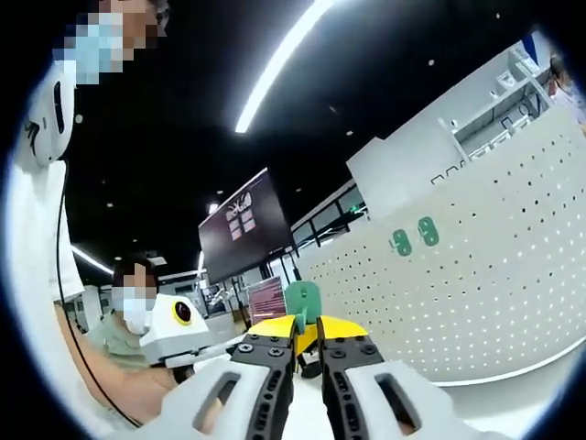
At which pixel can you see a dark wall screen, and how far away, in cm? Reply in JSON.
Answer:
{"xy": [243, 229], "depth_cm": 80.7}

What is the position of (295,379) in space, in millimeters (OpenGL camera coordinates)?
(-28, -489, -477)

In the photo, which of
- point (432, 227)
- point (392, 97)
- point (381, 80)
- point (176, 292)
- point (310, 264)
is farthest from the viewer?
point (176, 292)

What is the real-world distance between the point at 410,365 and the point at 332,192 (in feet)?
13.15

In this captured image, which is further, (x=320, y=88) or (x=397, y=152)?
(x=397, y=152)

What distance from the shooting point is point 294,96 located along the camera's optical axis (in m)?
1.85

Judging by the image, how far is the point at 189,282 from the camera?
189.28 inches

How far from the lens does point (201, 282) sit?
479.1 centimetres

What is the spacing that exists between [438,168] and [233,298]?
4.77 meters

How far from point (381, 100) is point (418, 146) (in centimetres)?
84.3

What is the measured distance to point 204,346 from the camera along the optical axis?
149mm

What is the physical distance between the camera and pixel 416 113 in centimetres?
225.3

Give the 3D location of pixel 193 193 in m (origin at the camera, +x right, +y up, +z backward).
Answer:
(-1.779, 0.517, -2.740)

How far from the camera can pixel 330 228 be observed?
4.50 meters

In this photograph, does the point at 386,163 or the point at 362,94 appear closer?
the point at 362,94

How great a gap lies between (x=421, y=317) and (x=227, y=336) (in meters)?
4.05

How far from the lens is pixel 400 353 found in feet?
0.96

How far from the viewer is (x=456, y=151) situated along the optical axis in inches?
72.27

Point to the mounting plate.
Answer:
[485,293]
